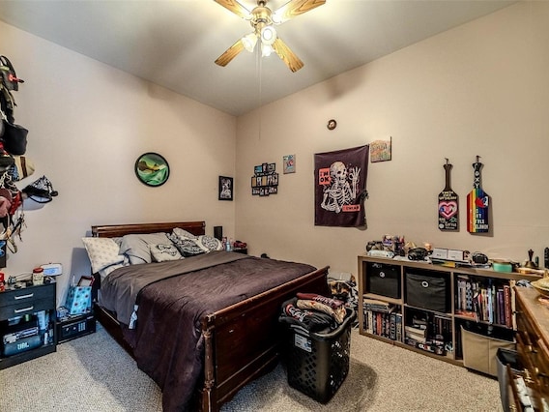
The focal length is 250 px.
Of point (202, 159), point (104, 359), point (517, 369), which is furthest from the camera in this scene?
point (202, 159)

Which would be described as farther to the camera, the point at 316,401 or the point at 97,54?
the point at 97,54

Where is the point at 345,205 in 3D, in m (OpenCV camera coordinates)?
(0.91, -0.01, 3.32)

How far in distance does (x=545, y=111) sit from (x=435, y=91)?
2.88 feet

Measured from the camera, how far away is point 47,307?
216cm

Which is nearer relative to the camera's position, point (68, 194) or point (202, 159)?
point (68, 194)

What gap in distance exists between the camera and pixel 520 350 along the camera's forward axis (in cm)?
150

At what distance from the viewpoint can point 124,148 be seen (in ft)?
10.4

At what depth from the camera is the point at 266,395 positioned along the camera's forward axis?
5.87 feet

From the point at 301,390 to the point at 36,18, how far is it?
4.00m

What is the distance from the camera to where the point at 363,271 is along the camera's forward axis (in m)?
2.79

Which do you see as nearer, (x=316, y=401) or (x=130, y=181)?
(x=316, y=401)

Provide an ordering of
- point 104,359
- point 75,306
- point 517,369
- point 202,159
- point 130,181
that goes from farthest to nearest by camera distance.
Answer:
point 202,159 → point 130,181 → point 75,306 → point 104,359 → point 517,369

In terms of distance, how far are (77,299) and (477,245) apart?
4.09 m

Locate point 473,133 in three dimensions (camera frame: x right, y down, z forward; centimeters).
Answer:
(192, -70, 253)

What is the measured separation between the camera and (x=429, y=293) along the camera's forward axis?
2.39 m

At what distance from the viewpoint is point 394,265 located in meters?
2.62

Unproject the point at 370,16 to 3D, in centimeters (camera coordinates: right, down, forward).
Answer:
(90, -179, 242)

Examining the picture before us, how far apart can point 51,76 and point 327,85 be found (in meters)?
3.29

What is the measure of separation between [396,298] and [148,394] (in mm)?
2346

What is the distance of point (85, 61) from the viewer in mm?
2822

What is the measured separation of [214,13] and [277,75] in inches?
49.9

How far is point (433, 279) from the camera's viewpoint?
2377 millimetres
